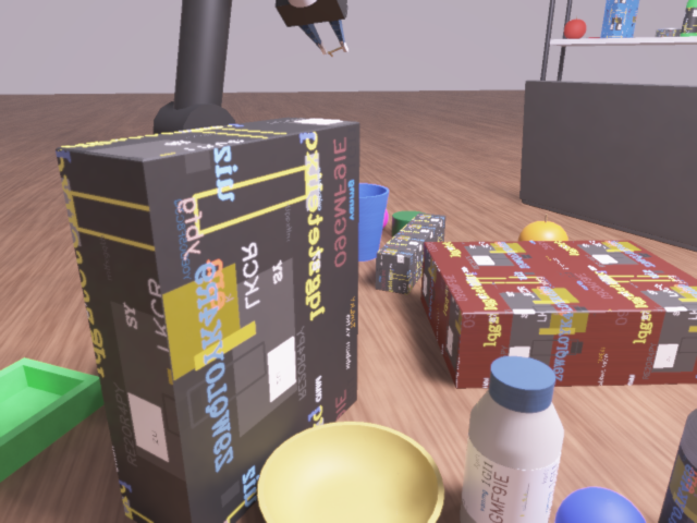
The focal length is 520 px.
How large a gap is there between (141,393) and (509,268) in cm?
33.3

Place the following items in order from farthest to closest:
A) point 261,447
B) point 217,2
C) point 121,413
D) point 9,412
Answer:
point 217,2 → point 9,412 → point 261,447 → point 121,413

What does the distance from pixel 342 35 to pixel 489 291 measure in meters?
0.696

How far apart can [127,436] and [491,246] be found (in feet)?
1.242

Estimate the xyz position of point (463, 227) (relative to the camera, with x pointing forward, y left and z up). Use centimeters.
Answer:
(81.5, -17.8, 5.3)

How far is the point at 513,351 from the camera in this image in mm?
398

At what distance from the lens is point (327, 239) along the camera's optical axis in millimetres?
315

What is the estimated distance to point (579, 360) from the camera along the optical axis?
1.323ft

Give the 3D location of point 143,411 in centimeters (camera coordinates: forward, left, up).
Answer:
(24.9, 9.7, -7.1)

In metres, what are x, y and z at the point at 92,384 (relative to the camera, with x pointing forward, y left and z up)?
(0.375, 0.184, -0.088)

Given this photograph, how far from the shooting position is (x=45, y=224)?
82.1cm

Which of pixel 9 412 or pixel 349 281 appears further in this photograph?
pixel 9 412

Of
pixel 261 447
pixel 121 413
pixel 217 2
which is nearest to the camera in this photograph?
pixel 121 413

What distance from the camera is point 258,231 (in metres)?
0.259

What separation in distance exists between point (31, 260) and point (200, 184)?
1.862 feet

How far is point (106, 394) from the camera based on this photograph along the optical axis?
26.3cm

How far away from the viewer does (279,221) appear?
0.892ft

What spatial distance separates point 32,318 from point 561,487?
0.493 meters

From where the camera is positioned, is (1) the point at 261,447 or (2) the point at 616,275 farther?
(2) the point at 616,275

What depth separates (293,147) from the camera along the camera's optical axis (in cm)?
27.0

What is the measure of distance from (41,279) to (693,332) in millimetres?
658

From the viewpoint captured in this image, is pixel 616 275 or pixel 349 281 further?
pixel 616 275

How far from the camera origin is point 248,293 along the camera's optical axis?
26.2cm
